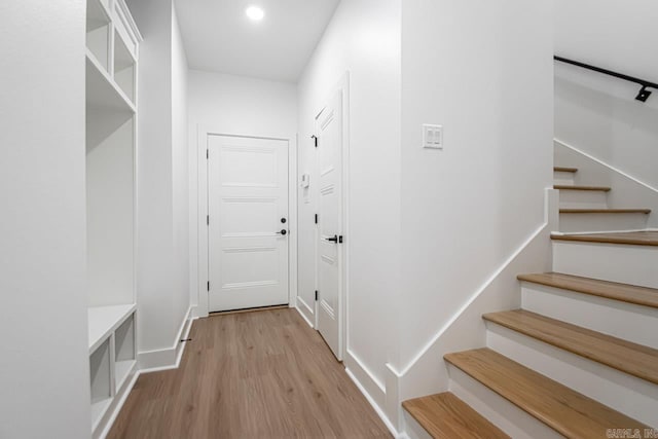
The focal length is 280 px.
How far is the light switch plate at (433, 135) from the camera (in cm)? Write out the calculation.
Endpoints: (432, 124), (432, 149)
True span ≈ 12.3 cm
Span in pixels = 149 - 124 = 25 px
Depth = focal length · true span / span in pixels = 280 · 12.3 / 25 = 137.8 cm
